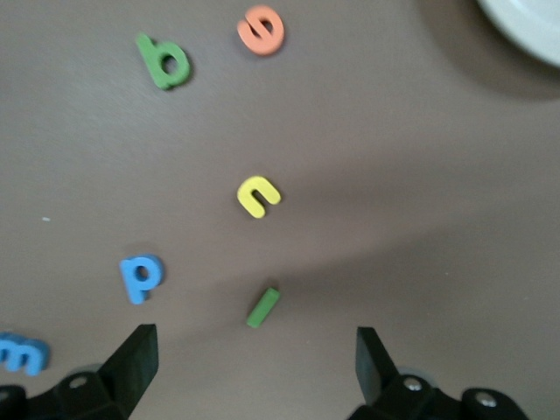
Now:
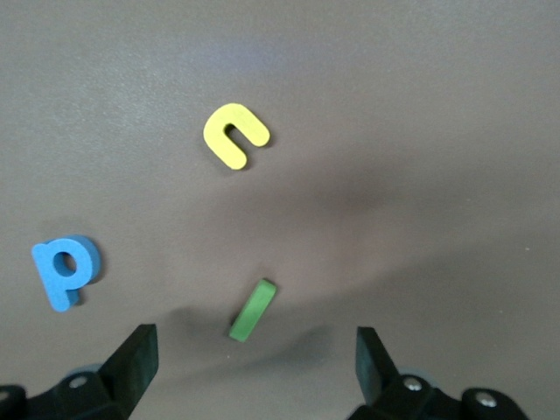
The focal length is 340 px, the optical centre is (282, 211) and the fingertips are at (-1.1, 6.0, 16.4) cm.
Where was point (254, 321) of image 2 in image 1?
[263, 315]
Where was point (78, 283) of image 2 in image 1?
[148, 286]
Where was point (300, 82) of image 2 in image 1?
[301, 163]
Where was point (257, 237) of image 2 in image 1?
[268, 260]
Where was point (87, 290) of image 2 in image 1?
[154, 290]
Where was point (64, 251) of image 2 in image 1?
[141, 265]
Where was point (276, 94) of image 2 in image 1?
[286, 170]
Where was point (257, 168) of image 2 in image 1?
[271, 216]
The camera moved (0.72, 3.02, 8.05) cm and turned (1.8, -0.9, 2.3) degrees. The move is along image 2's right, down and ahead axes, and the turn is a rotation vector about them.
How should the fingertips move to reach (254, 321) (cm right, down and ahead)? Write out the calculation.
Same point in image 1: (263, 315)
Lens distortion: small
With the camera's turn undone = (263, 315) rotated by (-1.8, 0.9, -2.3) degrees = (273, 327)
Parallax in x = 273 − 254 = 19 px
Pixels from centre = 273 − 282 = -9 px
Depth = (focal length × move right − pixels from centre × move ahead) / parallax = (340 × 0.72 − (-9) × 8.05) / 19 = (244.8 − (-72.45)) / 19 = 317.25 / 19 = 16.7 cm
Right of the camera = (x − centre x) × depth / focal length = (254 − 282) × 16.7 / 340 = -1.4 cm
Down from the camera = (y − centre y) × depth / focal length = (321 − 211) × 16.7 / 340 = 5.4 cm
From the fingertips = (right, down, depth) − fingertips = (-1.4, 5.4, 16.7) − (-1.1, 6.0, 16.4) = (-0.3, -0.6, 0.3) cm
Would closing now pinch that exact spot? yes
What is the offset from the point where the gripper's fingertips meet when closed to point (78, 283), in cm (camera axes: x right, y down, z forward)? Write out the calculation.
Same point in image 1: (148, 286)
Lens distortion: small
With the camera's turn undone = (148, 286) rotated by (-1.8, 0.9, -2.3) degrees = (156, 302)
Parallax in x = 156 − 78 = 78 px
Pixels from centre = 156 − 282 = -126 px
Depth = (focal length × move right − pixels from centre × move ahead) / parallax = (340 × 0.72 − (-126) × 8.05) / 78 = (244.8 − (-1014.3)) / 78 = 1259.1 / 78 = 16.1 cm
Right of the camera = (x − centre x) × depth / focal length = (78 − 282) × 16.1 / 340 = -9.7 cm
Down from the camera = (y − centre y) × depth / focal length = (283 − 211) × 16.1 / 340 = 3.4 cm
From the fingertips = (right, down, depth) − fingertips = (-9.7, 3.4, 16.1) − (-1.1, 6.0, 16.4) = (-8.6, -2.6, -0.3) cm
Would closing now pinch that exact spot? no
